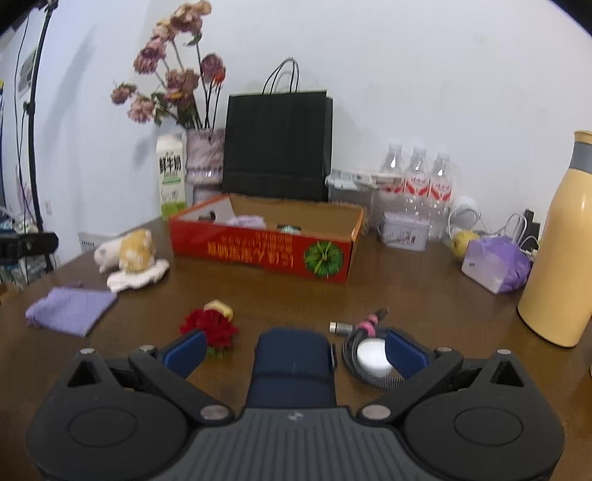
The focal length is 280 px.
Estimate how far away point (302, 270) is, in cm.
41.7
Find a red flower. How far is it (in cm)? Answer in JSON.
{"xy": [211, 329], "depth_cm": 25.7}
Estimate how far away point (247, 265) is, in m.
0.444
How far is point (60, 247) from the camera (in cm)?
119.6
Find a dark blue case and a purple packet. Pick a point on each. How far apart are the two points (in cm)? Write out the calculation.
Dark blue case: pixel (292, 370), depth ≈ 21.6 cm
Purple packet: pixel (496, 265), depth ≈ 38.8 cm
Difference in the image plane ≈ 36.2 cm
Depth difference = 38.8 - 21.6 = 17.2 cm
Straight-line distance = √(difference in the image plane² + depth difference²) = √(36.2² + 17.2²) = 40.1 cm
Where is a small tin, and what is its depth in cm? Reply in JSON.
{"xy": [403, 231], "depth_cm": 55.3}
